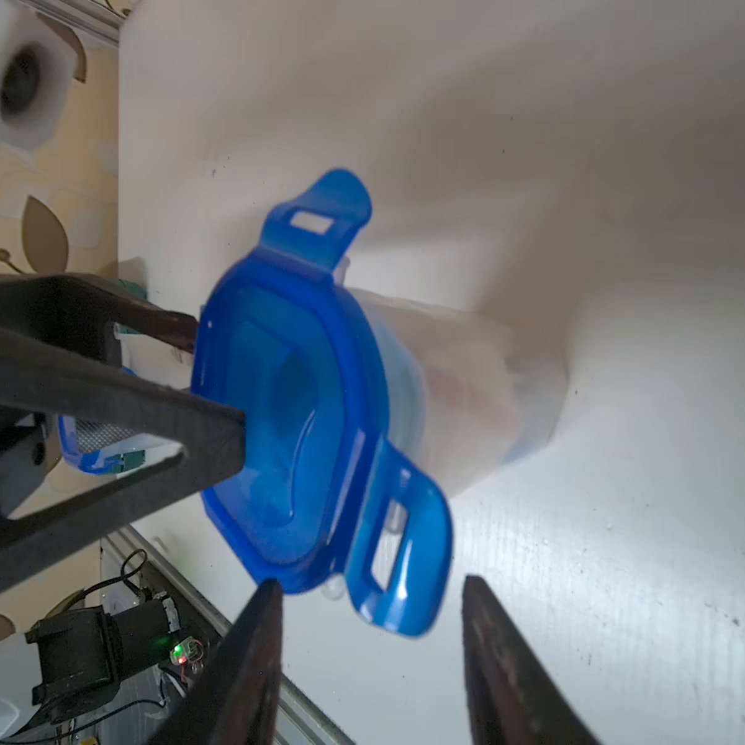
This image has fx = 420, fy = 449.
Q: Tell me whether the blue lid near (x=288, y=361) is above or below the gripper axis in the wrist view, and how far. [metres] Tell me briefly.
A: Roughly 0.037 m up.
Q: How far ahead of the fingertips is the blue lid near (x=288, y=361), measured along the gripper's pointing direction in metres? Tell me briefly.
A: 0.042 m in the pointing direction.
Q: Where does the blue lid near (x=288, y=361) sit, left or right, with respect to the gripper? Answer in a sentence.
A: I'd say left.
